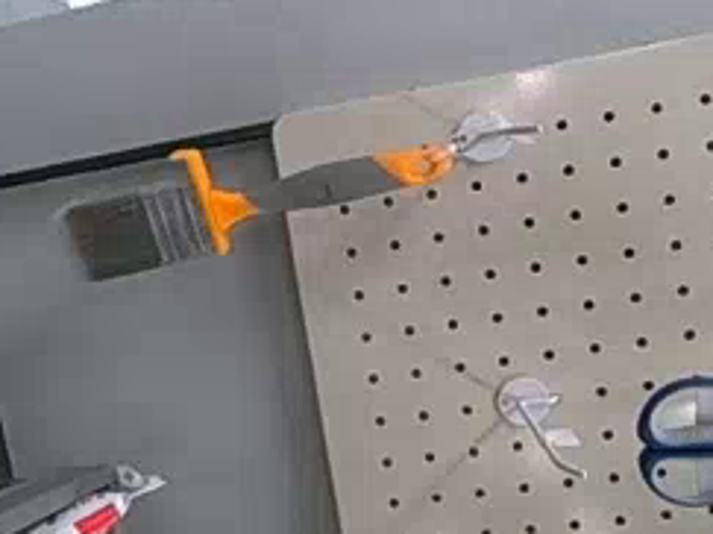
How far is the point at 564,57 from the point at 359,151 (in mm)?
152

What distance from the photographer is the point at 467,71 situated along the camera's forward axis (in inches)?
17.24

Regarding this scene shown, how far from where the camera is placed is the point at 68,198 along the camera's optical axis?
17.98 inches

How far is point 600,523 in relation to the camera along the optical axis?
441mm

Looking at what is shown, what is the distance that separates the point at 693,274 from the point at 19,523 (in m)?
0.404

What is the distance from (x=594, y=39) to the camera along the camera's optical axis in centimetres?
43.4

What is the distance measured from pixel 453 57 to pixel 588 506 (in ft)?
1.029

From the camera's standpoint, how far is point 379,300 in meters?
0.430

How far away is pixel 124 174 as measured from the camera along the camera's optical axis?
457 millimetres

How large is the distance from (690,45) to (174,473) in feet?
1.507

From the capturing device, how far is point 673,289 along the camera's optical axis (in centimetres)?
42.2

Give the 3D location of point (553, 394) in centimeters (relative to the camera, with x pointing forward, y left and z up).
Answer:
(43.2, -12.7, -8.3)

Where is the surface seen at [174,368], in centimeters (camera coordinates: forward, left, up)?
(46.9, 13.7, -7.6)

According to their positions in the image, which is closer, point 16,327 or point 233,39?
point 233,39

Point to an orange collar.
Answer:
(221, 209)

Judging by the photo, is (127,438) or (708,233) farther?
(127,438)

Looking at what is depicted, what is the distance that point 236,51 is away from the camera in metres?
0.441

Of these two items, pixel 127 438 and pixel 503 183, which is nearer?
pixel 503 183
